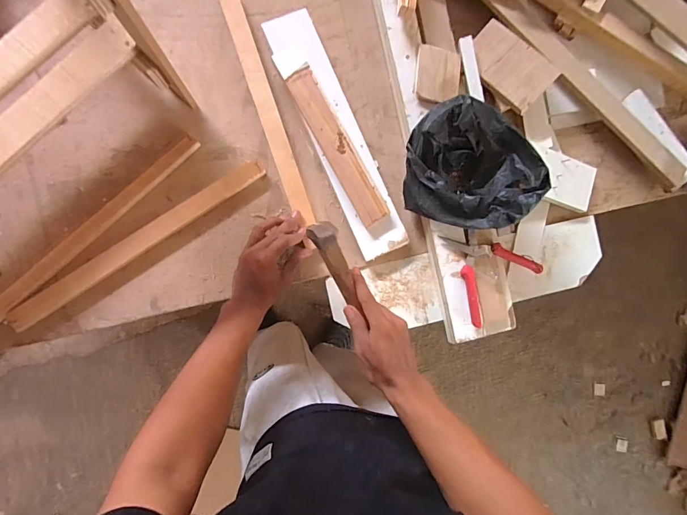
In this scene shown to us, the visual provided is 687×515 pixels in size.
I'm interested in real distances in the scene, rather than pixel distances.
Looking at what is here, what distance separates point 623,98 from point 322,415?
0.739 metres

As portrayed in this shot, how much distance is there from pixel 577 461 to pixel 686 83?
4.591 feet

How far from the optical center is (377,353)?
0.490m

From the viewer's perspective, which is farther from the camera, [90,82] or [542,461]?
[542,461]

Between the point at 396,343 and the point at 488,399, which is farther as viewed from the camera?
the point at 488,399

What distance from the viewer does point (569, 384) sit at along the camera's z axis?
1447mm

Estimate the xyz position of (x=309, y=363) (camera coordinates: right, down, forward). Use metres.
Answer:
(-0.065, 0.202, 0.713)

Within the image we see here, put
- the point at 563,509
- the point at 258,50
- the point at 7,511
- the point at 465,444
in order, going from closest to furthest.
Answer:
1. the point at 465,444
2. the point at 258,50
3. the point at 7,511
4. the point at 563,509

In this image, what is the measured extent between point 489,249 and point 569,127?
283mm

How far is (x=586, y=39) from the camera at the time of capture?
25.76 inches

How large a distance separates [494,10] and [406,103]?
0.217m

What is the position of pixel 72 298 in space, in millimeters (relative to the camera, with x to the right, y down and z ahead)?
(-409, 62, 566)

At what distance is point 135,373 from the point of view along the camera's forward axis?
1.266 metres

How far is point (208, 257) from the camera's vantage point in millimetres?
594

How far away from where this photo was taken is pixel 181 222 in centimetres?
58.4

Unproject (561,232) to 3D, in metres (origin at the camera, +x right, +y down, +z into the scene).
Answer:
(0.389, -0.045, 0.669)

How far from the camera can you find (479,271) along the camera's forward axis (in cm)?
61.0

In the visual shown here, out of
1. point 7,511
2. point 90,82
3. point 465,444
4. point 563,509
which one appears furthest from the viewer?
point 563,509

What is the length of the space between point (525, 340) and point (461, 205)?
107.5 cm

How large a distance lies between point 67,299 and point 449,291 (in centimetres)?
59.0

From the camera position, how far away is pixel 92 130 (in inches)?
22.61

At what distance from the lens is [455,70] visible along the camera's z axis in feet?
2.001
